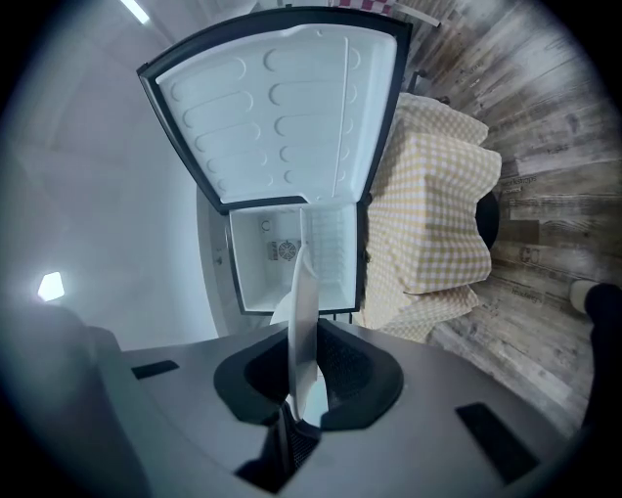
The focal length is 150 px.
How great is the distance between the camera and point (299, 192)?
1.185 feet

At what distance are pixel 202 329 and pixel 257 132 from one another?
2.170 meters

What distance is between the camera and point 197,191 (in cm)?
129.1

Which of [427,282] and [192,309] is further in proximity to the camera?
[192,309]

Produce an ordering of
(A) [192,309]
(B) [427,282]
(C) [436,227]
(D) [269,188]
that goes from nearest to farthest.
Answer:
(C) [436,227] → (B) [427,282] → (D) [269,188] → (A) [192,309]

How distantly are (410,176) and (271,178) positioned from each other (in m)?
0.303

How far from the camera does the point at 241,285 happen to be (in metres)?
0.497

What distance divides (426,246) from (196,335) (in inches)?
96.59

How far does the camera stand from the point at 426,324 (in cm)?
41.2

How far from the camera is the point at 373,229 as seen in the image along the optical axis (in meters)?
0.434

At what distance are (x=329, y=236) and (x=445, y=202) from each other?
0.487 m

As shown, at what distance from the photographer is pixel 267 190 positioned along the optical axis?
361mm

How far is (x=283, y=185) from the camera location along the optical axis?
35.4 cm

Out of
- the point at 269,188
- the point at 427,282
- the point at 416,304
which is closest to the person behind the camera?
the point at 427,282

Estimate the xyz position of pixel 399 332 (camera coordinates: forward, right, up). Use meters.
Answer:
(0.444, 0.316, -0.297)

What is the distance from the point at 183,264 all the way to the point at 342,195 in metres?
1.913

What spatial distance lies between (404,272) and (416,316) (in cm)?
14.0

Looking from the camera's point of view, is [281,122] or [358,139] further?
[358,139]

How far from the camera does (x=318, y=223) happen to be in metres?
0.656

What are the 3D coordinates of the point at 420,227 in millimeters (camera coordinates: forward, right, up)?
(225, 191, 38)

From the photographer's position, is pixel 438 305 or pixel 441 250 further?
pixel 438 305

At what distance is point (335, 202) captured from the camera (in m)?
0.343

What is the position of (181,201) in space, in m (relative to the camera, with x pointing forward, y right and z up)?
(1.324, -1.476, 0.546)
